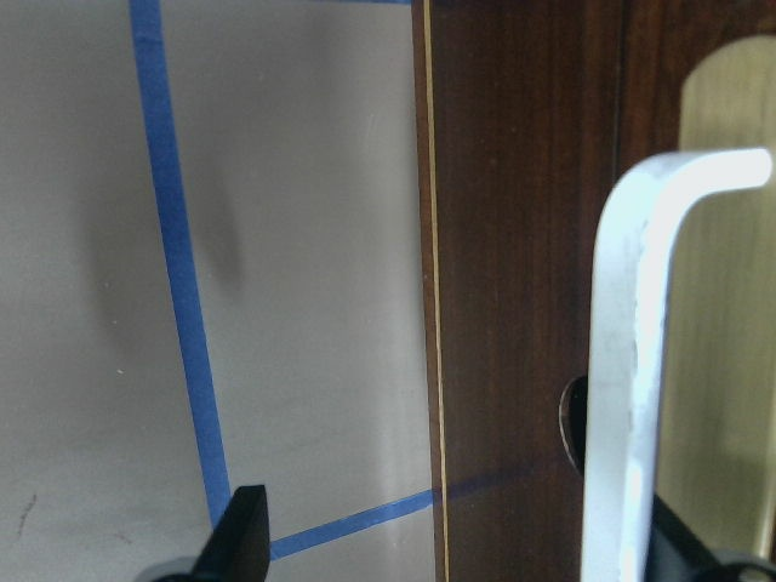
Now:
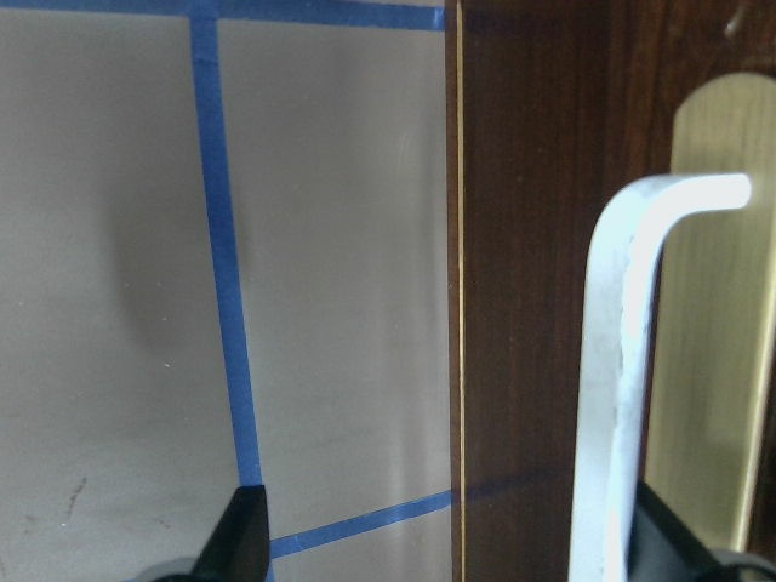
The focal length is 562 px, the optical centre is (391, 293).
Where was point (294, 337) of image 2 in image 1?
[258, 337]
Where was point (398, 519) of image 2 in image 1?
[378, 521]
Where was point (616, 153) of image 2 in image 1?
[595, 130]
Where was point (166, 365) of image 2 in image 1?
[120, 371]
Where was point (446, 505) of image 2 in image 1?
[427, 505]
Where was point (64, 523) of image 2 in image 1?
[15, 543]
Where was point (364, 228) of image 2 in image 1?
[331, 218]
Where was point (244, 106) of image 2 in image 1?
[193, 88]
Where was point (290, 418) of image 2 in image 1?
[258, 423]
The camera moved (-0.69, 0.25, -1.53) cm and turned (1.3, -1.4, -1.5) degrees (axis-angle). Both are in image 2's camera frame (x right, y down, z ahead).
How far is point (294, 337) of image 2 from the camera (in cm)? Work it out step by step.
Same point in image 1: (258, 337)
Lens distortion: small
Corrected for the turn = (258, 337) rotated by (-1.3, 1.4, 1.5) degrees = (271, 346)
Shift in x = 271 - 294 = -23 px
Pixels from centre = 271 - 391 = -120 px
Depth = (focal length · move right - pixels from centre · move ahead) / shift = (562 · (-0.69) - (-120) · (-1.53)) / (-23) = (-387.78 - 183.6) / (-23) = -571.38 / (-23) = 24.8 cm
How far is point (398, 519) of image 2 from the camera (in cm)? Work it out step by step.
Same point in image 1: (378, 521)
Lens distortion: small
Corrected for the turn = (378, 521) rotated by (-1.3, 1.4, 1.5) degrees = (385, 536)
Shift in y = 536 - 519 = 17 px
Pixels from centre = 536 - 293 = 243 px
Depth = (focal length · move down - pixels from centre · move ahead) / shift = (562 · 0.25 - 243 · (-1.53)) / 17 = (140.5 - (-371.79)) / 17 = 512.29 / 17 = 30.1 cm
